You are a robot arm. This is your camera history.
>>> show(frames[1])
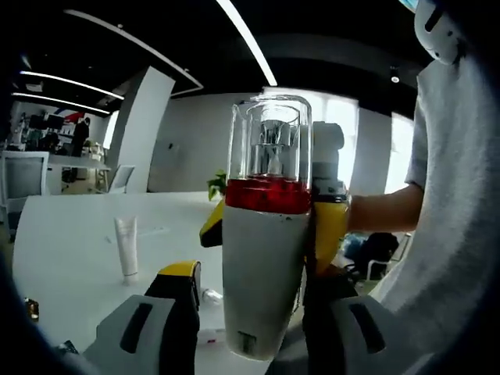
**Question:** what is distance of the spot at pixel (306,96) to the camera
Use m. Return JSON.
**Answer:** {"answer_m": 2.44}

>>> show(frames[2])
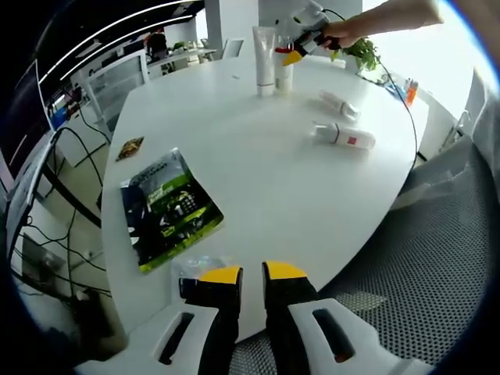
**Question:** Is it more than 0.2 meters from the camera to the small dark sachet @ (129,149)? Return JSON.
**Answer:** {"answer": true}

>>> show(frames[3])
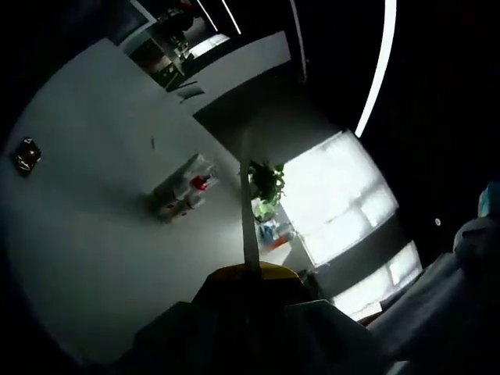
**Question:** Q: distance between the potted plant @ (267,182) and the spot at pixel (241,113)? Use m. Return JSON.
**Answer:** {"answer_m": 2.41}

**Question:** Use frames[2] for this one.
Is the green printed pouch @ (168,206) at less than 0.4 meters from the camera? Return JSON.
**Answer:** {"answer": true}

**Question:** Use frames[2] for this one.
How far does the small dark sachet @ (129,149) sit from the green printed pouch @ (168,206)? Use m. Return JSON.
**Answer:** {"answer_m": 0.20}

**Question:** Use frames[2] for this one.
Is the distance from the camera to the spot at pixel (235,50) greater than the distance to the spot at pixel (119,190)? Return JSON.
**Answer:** {"answer": true}

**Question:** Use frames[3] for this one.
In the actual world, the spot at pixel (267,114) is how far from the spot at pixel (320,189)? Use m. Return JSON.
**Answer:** {"answer_m": 1.73}

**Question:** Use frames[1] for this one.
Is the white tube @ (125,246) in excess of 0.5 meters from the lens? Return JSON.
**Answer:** {"answer": false}

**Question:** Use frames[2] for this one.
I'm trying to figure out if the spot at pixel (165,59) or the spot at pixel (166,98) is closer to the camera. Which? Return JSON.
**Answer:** {"answer": "spot at pixel (166,98)"}

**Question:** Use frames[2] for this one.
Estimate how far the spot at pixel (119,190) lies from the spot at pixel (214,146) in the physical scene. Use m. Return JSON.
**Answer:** {"answer_m": 0.18}

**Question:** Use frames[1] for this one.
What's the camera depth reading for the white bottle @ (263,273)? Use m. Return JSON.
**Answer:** {"answer_m": 0.07}

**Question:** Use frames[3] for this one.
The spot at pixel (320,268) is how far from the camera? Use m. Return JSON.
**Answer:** {"answer_m": 2.25}

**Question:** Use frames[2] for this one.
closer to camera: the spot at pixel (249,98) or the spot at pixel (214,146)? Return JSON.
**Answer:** {"answer": "spot at pixel (214,146)"}

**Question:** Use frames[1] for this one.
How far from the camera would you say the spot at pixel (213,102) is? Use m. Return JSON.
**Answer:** {"answer_m": 2.90}

